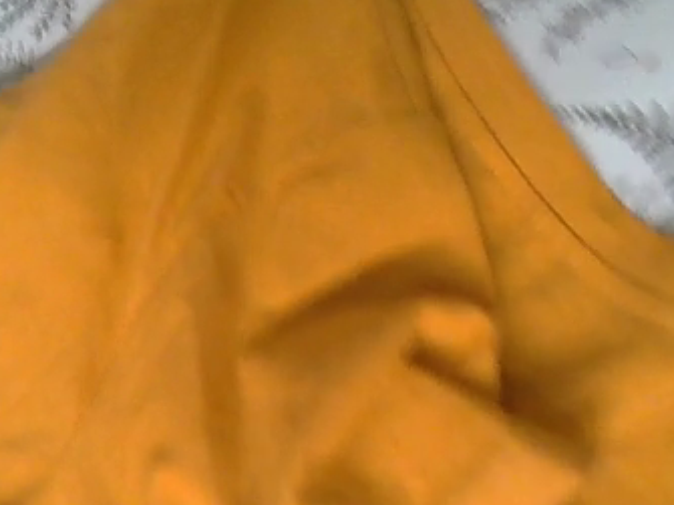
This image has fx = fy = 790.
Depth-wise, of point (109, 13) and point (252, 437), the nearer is point (252, 437).
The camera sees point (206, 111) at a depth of 10.0 inches.
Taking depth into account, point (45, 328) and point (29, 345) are 0.3 inches apart.
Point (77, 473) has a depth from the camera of 9.5 inches.
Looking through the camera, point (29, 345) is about 10.0 inches away.
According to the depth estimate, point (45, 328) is 9.9 inches from the camera.
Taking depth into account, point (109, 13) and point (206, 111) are 2.0 inches apart.
